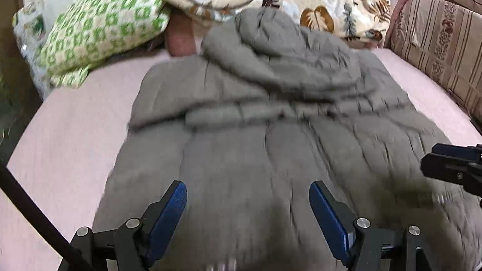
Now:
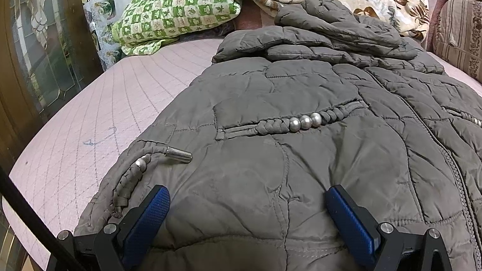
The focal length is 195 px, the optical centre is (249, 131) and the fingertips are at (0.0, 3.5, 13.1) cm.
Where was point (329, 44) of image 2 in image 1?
[264, 98]
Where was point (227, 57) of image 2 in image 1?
[141, 124]
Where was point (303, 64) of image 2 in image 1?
[227, 143]
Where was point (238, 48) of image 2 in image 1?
[150, 115]
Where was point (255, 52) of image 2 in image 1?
[172, 117]
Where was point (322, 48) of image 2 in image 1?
[254, 105]
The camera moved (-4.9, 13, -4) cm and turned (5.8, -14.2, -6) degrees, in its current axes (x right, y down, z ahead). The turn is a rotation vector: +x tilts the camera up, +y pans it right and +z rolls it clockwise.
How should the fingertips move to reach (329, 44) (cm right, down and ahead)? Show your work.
Match in image 1: (264, 98)
Lens distortion: too large to triangulate
Depth ≈ 27.5 cm
Right of the camera ≈ 13.1 cm
Down from the camera ≈ -14.1 cm
Offset = (right, down, depth) - fingertips = (13.1, -14.1, 27.5) - (0.0, 3.5, 13.1) = (13.1, -17.6, 14.4) cm
If I closed now, would that point be between the fingertips? no
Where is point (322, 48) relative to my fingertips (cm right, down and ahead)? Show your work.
Match in image 1: (254, 105)
Lens distortion: too large to triangulate
Depth ≈ 27.7 cm
Right of the camera ≈ 11.8 cm
Down from the camera ≈ -13.3 cm
Offset = (right, down, depth) - fingertips = (11.8, -13.3, 27.7) - (0.0, 3.5, 13.1) = (11.8, -16.8, 14.6) cm
If I closed now, would that point be between the fingertips? no
